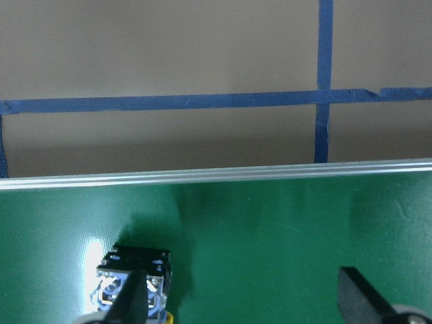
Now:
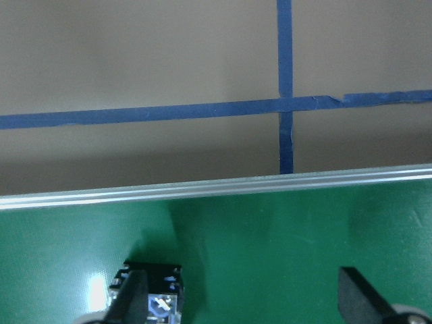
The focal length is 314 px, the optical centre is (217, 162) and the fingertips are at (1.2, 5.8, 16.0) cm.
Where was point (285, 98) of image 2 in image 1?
[322, 90]
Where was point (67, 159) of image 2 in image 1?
[104, 144]
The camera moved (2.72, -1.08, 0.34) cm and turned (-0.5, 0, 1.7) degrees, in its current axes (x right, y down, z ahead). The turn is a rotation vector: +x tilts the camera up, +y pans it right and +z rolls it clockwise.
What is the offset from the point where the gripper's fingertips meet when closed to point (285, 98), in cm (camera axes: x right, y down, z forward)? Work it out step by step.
In image 1: (322, 90)
Lens distortion: small
Without the rotation = (322, 90) rotated by (0.5, 0, -1.7) degrees = (320, 84)
Parallax in x = 320 - 285 = 35 px
Pixels from centre = 320 - 217 = 103 px
Depth = (focal length * move right - pixels from centre * move ahead) / parallax = (314 * 2.72 - 103 * 0.34) / 35 = (854.08 - 35.02) / 35 = 819.06 / 35 = 23.4 cm
Right of the camera = (x - centre x) * depth / focal length = (285 - 217) * 23.4 / 314 = 5.1 cm
Down from the camera = (y - centre y) * depth / focal length = (98 - 162) * 23.4 / 314 = -4.8 cm
From the fingertips = (right, down, depth) - fingertips = (5.1, -4.8, 23.4) - (1.2, 5.8, 16.0) = (3.9, -10.6, 7.4) cm
Between the fingers? no
